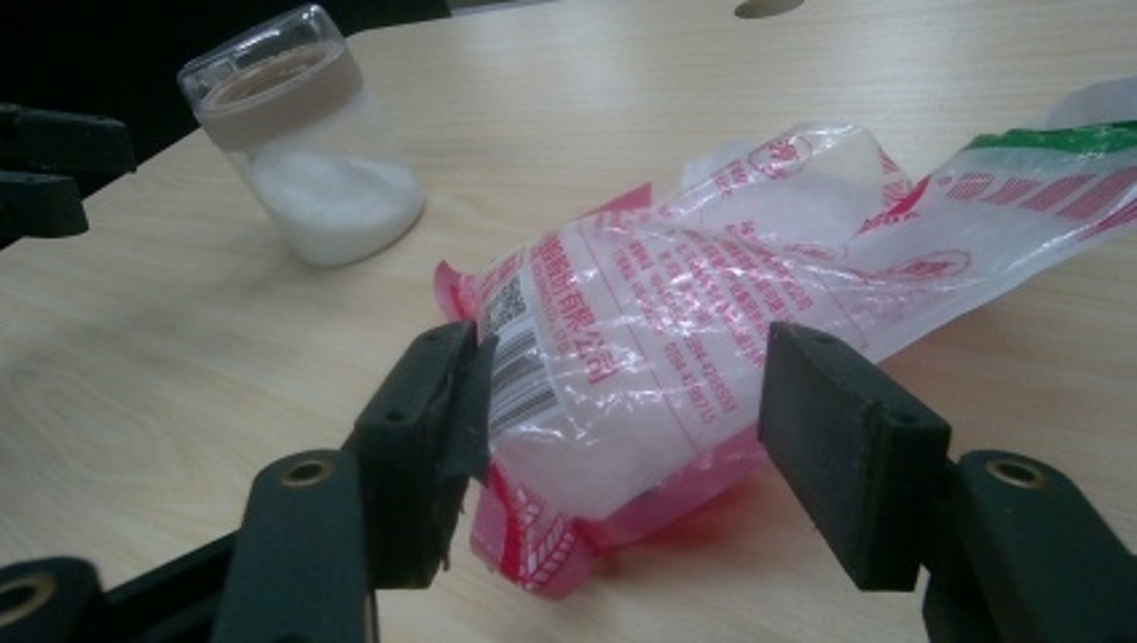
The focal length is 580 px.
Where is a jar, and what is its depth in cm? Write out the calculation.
Position in the image: (301, 148)
Endpoints: (244, 178), (376, 107)
Size in pixels = sqrt((376 - 244)**2 + (178 - 107)**2) = 150 px
Physical size ~ 7.3 cm
Depth = focal length * physical size / size in pixels = 580 * 7.3 / 150 = 28.2 cm
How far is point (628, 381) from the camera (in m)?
0.14
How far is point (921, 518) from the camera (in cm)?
6.6
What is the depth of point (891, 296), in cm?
12.2
